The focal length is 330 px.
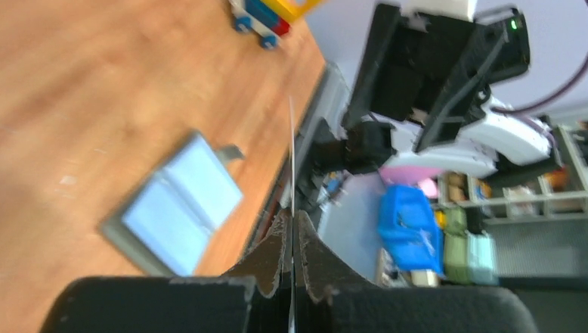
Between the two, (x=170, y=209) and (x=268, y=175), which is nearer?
(x=170, y=209)

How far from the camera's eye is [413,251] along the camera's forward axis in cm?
87.0

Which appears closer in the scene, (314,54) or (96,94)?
(96,94)

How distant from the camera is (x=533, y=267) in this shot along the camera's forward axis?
3.80 meters

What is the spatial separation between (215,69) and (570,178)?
4900 millimetres

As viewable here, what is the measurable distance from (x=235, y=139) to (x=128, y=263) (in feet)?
0.70

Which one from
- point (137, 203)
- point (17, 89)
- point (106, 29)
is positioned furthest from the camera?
point (106, 29)

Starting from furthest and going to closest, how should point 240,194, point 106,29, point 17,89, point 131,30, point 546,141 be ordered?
point 546,141 → point 240,194 → point 131,30 → point 106,29 → point 17,89

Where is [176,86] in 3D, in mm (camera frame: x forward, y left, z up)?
(385, 137, 93)

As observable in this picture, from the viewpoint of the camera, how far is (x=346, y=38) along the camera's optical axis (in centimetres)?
77.3

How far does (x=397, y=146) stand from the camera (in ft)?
1.84

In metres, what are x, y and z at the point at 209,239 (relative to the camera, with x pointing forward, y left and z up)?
(0.373, 0.097, -0.084)

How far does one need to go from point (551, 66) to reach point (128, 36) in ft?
2.68

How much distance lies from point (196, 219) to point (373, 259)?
576 millimetres

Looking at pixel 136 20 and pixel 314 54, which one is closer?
pixel 136 20

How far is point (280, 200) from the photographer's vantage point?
1.735 feet

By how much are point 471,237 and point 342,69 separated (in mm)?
3840

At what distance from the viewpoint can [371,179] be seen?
0.90 metres

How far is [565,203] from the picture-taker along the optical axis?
12.762 feet

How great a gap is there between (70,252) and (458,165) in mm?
570

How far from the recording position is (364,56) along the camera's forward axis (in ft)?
0.94

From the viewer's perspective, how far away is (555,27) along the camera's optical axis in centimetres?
64.3

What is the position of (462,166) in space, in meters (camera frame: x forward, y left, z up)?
(0.570, -0.297, 0.001)
